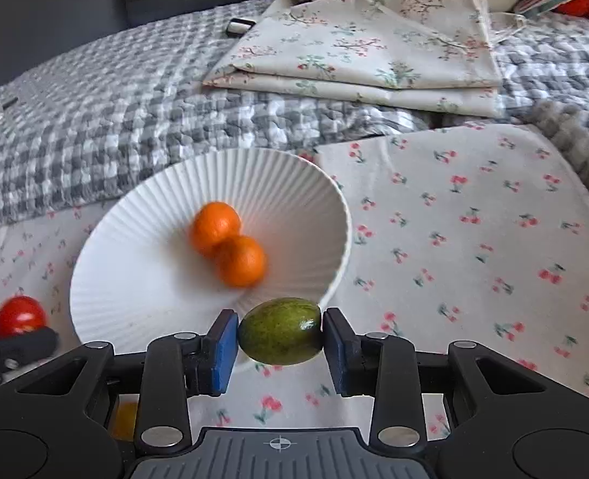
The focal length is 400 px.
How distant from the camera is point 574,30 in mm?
370

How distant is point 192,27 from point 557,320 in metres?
0.71

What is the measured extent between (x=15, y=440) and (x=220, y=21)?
2.386ft

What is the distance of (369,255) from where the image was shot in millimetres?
291

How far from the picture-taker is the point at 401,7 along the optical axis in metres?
0.42

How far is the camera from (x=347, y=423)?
21.5 cm

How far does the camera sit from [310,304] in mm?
139

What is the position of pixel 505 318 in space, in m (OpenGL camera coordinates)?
(0.131, -0.050, -0.225)

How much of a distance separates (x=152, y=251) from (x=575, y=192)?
33.7 centimetres

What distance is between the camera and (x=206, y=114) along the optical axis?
39.5 centimetres

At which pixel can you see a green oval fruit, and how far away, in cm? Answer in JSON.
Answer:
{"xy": [279, 330], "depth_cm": 13.0}

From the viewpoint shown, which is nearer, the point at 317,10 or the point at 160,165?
the point at 160,165

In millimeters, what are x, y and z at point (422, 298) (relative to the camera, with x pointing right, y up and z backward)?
(84, -39, -256)

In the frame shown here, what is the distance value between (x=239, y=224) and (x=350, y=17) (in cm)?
33.0

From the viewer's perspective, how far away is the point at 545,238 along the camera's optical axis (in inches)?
9.43

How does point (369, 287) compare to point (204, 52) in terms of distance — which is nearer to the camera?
point (369, 287)

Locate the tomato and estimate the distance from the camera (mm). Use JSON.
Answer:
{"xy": [21, 317], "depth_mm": 186}

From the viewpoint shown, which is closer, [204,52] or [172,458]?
[172,458]

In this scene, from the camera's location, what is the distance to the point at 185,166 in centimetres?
35.1
